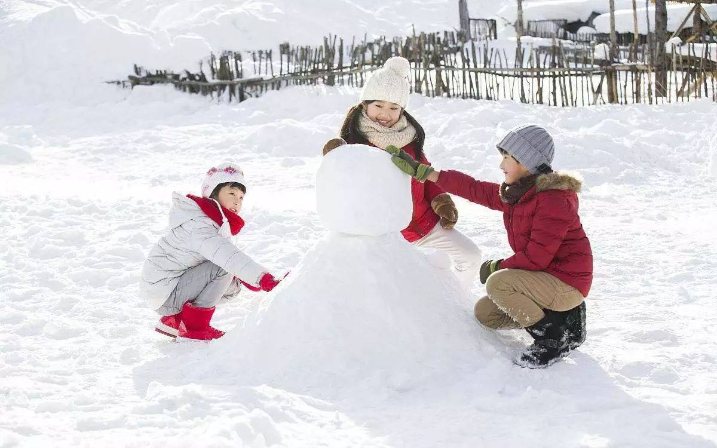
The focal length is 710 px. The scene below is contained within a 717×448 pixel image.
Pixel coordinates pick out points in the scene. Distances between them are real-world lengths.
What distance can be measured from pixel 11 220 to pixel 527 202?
4313mm

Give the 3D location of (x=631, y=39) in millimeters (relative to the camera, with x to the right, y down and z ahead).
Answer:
(8279, -5613, 21672)

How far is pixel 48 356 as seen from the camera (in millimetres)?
3189

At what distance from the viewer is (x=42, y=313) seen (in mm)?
3828

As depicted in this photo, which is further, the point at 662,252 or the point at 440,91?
the point at 440,91

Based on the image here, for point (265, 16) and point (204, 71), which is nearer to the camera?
point (204, 71)

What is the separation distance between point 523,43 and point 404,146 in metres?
18.1

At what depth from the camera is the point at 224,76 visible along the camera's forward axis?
1202cm

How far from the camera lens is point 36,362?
3.11 m

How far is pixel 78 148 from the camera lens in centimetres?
922

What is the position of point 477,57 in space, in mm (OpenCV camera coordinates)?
(3153, -4440, 18984)

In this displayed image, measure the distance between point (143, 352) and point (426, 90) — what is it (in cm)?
840

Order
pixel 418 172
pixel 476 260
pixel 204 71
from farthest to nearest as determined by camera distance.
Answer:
pixel 204 71 > pixel 476 260 > pixel 418 172

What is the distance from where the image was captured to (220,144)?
9.12 metres

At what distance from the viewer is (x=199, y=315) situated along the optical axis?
344 centimetres

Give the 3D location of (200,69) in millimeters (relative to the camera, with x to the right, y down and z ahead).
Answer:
(-2715, -2653, 12266)

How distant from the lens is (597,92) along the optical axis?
35.7 feet

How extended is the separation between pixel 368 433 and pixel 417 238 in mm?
1393

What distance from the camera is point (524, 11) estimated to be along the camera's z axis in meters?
23.7

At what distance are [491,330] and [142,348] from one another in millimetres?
1619

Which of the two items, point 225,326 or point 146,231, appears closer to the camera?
point 225,326

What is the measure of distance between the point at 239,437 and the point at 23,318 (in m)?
2.04

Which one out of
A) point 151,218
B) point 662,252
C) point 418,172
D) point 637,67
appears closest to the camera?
point 418,172
